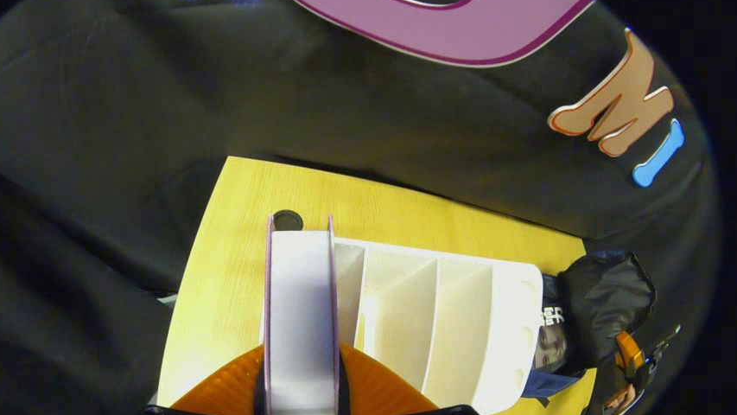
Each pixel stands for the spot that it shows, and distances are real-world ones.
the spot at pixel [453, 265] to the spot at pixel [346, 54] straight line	0.303 m
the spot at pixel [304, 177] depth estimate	0.502 m
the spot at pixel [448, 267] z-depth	0.309 m
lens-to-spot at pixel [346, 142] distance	0.443 m
